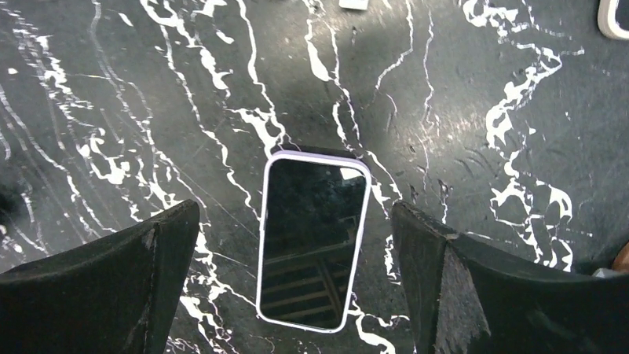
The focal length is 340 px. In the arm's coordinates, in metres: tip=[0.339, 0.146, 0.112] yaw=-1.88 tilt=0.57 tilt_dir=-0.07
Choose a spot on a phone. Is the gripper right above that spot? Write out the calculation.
Phone: at (316, 186)
Where the gripper would land: (317, 152)
Offset right in the image ≈ -0.001 m
Offset up in the image ≈ -0.024 m
Image right, in the arm's axes = (cos(yaw), sin(yaw)) = (cos(-1.88), sin(-1.88)) = (-0.304, -0.953)
Image up, in the arm's axes = (-sin(yaw), cos(yaw)) = (0.953, -0.304)
Move = offset right × image right + offset up × image up = -0.001 × (-0.304, -0.953) + (-0.024) × (0.953, -0.304) = (-0.023, 0.008) m
Goal = tip + move = (0.339, 0.146) + (-0.023, 0.008) = (0.316, 0.154) m
Distance to move = √((-0.023)² + 0.008²) = 0.024 m
Lined up (within 0.02 m)? 0.024 ≥ 0.02, so no
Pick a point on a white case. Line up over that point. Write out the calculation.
White case: at (302, 156)
Where the gripper would land: (317, 152)
Offset right in the image ≈ -0.011 m
Offset up in the image ≈ -0.002 m
Image right, in the arm's axes = (cos(yaw), sin(yaw)) = (cos(-1.88), sin(-1.88)) = (-0.304, -0.953)
Image up, in the arm's axes = (-sin(yaw), cos(yaw)) = (0.953, -0.304)
Move = offset right × image right + offset up × image up = -0.011 × (-0.304, -0.953) + (-0.002) × (0.953, -0.304) = (0.001, 0.011) m
Goal = tip + move = (0.339, 0.146) + (0.001, 0.011) = (0.340, 0.157) m
Distance to move = √(0.001² + 0.011²) = 0.011 m
Already lined up (within 0.02 m)? 0.011 < 0.02, so yes
